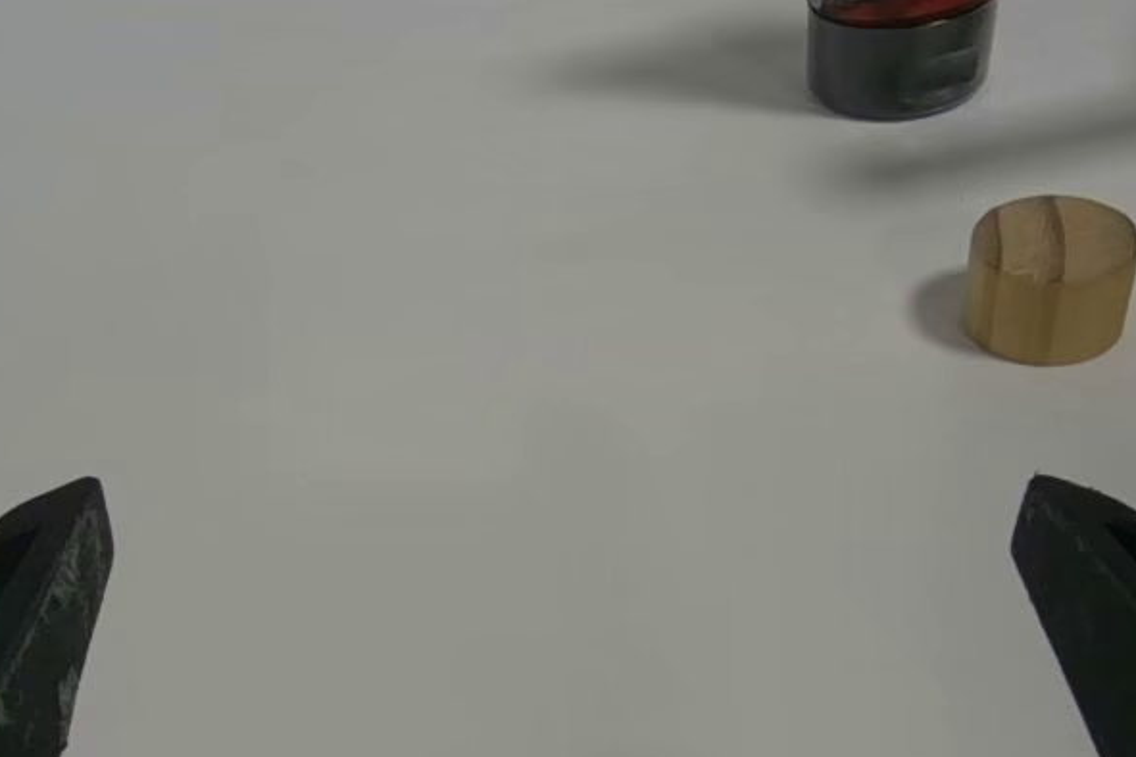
The physical width of the small wooden cylinder seen at [1054, 281] comes out to 3.1 centimeters.
From where the picture was taken, the small wooden cylinder seen at [1054, 281] is about 24.1 centimeters away.
